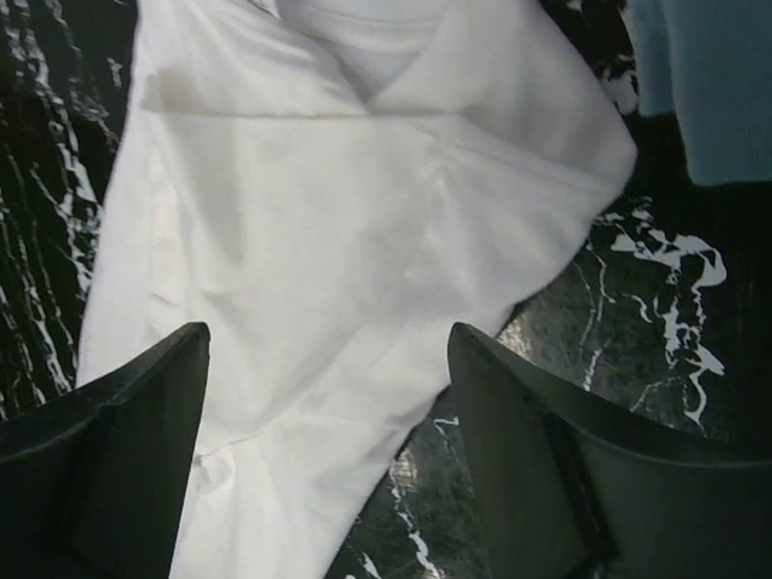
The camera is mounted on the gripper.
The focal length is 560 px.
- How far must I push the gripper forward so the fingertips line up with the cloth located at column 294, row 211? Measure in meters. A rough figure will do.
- Approximately 0.09 meters.
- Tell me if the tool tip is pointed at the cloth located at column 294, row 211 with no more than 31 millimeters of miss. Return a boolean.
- False
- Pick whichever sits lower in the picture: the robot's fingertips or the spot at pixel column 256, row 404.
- The spot at pixel column 256, row 404.
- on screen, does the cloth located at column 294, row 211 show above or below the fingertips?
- Above.
